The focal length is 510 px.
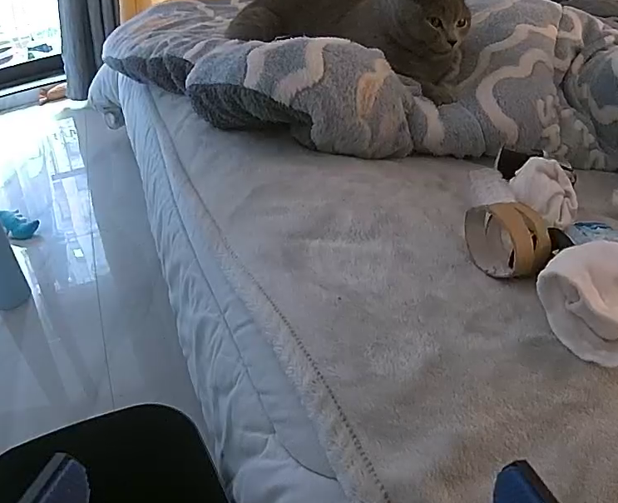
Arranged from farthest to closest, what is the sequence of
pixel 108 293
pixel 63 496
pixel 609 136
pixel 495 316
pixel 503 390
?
1. pixel 108 293
2. pixel 609 136
3. pixel 495 316
4. pixel 503 390
5. pixel 63 496

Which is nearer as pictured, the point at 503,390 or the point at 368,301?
the point at 503,390

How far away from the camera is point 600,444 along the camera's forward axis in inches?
8.80

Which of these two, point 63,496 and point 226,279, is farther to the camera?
point 226,279

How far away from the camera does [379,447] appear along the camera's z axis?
0.234 m

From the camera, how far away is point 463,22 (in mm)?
507

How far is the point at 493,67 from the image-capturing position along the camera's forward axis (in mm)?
525

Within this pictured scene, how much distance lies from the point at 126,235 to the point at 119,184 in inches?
10.56

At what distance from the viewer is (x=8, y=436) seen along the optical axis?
0.679m

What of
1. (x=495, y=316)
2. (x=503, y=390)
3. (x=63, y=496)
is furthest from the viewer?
(x=495, y=316)

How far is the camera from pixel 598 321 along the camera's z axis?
0.252 metres

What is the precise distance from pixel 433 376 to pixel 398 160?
11.38 inches

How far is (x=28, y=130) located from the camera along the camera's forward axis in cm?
168.8

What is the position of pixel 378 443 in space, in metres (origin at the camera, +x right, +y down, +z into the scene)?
(0.034, 0.093, 0.236)

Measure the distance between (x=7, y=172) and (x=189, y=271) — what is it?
4.240 feet

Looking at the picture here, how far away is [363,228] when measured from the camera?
374 millimetres

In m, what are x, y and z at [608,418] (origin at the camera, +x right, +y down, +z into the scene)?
(0.167, 0.086, 0.236)

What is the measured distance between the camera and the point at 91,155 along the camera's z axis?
148.7 centimetres

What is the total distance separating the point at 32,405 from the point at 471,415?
75.4 centimetres

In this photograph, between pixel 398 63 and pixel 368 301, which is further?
pixel 398 63

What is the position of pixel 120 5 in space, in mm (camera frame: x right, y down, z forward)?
(-699, -962, 1706)

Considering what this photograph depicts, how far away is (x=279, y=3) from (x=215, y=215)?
0.338 metres

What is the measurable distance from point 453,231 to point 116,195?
110.2 centimetres
